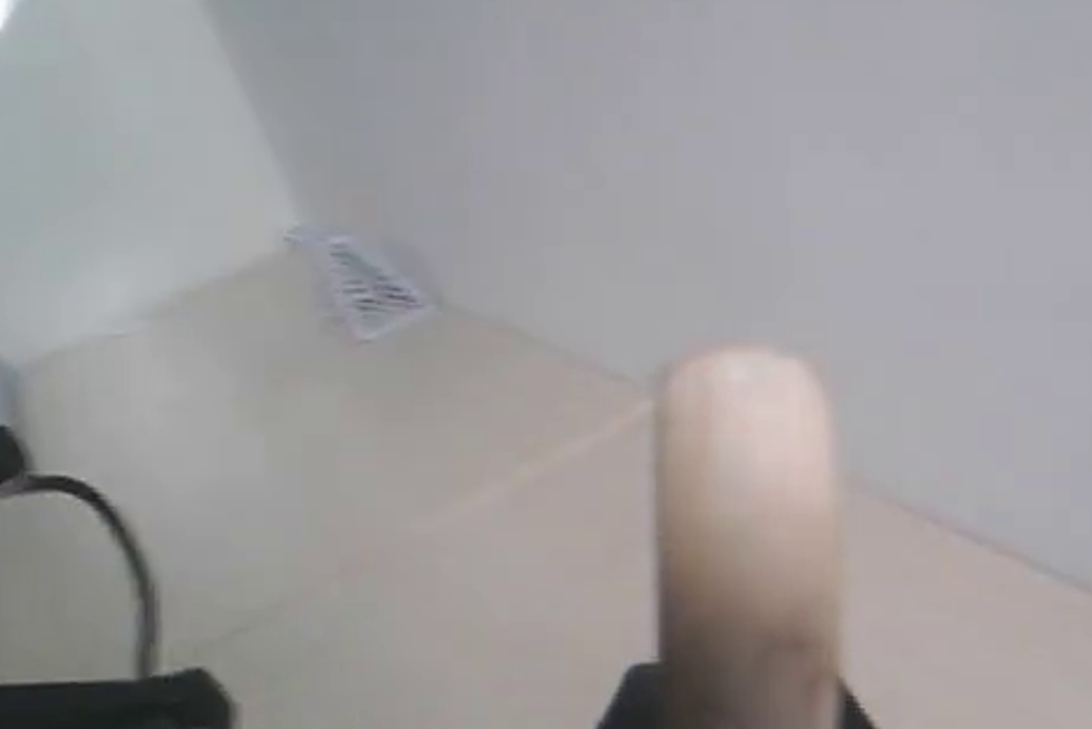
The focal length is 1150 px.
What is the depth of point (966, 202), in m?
0.489
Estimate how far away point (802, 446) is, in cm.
7.1
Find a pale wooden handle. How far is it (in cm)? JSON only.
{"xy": [748, 495], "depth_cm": 6.9}
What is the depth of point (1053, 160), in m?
0.437
